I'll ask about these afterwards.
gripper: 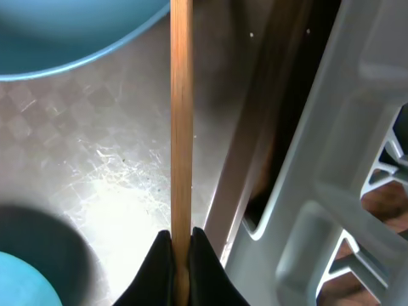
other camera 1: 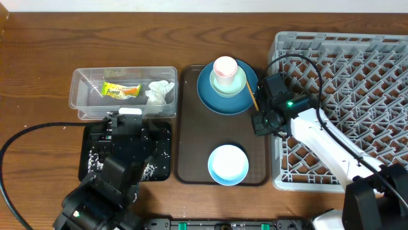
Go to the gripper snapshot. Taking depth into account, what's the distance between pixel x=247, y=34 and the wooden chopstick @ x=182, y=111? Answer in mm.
approximately 84 mm
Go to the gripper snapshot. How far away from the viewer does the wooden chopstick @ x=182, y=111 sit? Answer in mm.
approximately 78 mm
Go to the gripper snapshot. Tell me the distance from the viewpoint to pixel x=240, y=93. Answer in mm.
approximately 147 mm
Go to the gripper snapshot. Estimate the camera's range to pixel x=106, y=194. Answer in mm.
approximately 158 mm
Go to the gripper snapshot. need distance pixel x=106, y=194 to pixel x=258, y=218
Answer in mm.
approximately 89 mm
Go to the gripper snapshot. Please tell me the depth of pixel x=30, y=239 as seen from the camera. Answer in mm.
approximately 163 mm
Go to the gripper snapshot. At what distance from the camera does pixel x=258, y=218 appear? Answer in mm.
approximately 159 mm
